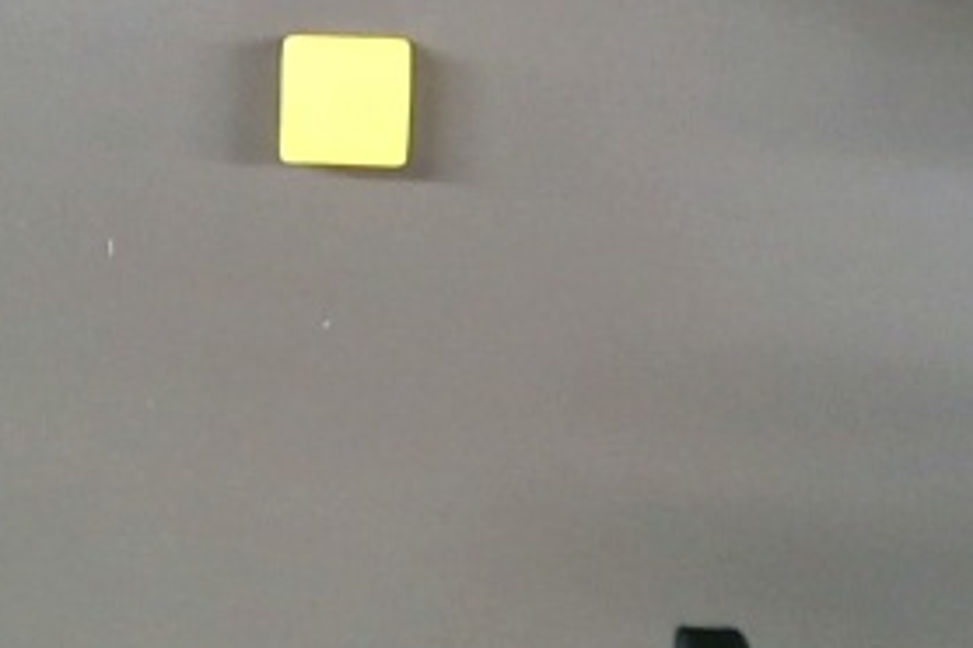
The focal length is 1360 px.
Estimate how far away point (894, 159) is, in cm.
57.4
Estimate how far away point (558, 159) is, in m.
0.577
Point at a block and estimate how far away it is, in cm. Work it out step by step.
Pixel: (348, 99)
Endpoints: (278, 103), (418, 103)
Size in pixels = 418 - 278 = 140 px
Real size ≈ 5.4 cm
Distance = focal length × real size / size in pixels = 1360 × 5.4 / 140 = 52.5 cm
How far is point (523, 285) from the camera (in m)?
0.582
